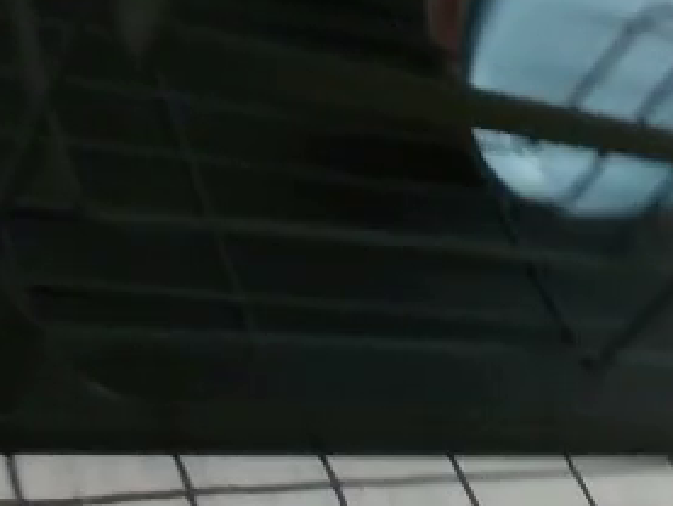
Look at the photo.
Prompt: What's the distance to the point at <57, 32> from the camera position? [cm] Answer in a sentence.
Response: The point at <57, 32> appears at a camera distance of 48.4 cm.

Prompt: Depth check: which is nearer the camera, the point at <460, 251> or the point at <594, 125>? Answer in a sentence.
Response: Between the point at <460, 251> and the point at <594, 125>, the lens is nearest to the point at <594, 125>.

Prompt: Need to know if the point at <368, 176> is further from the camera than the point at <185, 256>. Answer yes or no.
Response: yes

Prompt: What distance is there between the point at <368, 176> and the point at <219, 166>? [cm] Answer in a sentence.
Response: The distance separating the point at <368, 176> and the point at <219, 166> is roughly 6.4 cm.

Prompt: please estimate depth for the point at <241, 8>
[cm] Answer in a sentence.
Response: The point at <241, 8> sits 55.5 cm from the camera.

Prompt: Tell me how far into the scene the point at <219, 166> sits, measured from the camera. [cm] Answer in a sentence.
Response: From where the picture was taken, the point at <219, 166> is about 48.8 cm away.

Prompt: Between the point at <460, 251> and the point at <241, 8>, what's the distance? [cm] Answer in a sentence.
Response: Measured in 3D, the distance from the point at <460, 251> to the point at <241, 8> is 12.9 cm.

